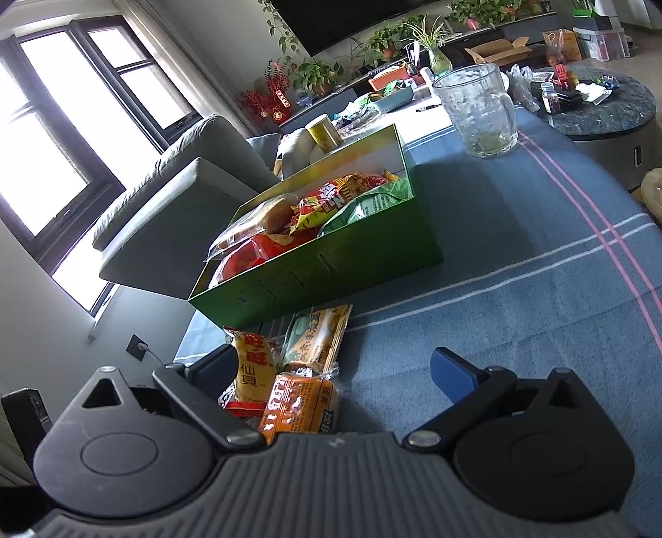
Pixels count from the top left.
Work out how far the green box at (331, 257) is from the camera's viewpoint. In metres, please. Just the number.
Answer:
0.252
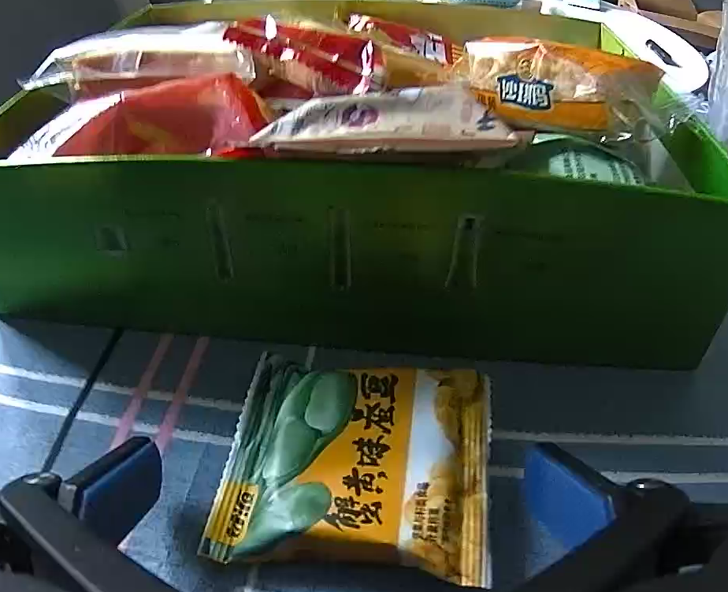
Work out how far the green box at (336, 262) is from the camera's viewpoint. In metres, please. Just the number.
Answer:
0.164
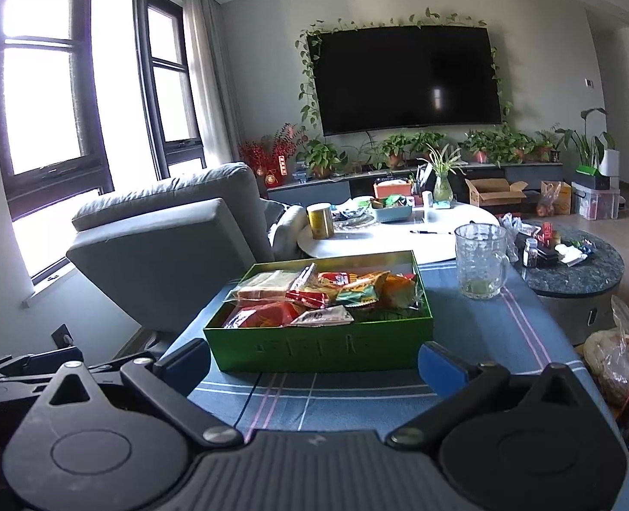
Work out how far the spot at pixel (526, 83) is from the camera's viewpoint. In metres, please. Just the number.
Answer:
2.058
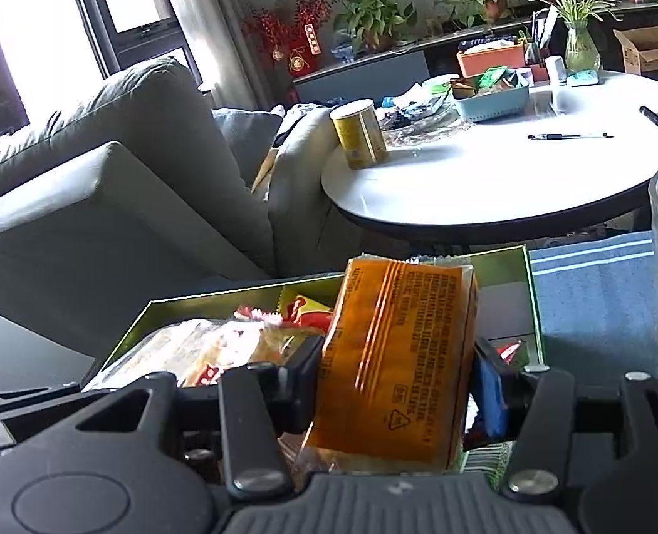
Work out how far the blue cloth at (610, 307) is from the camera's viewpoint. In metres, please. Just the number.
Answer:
0.250
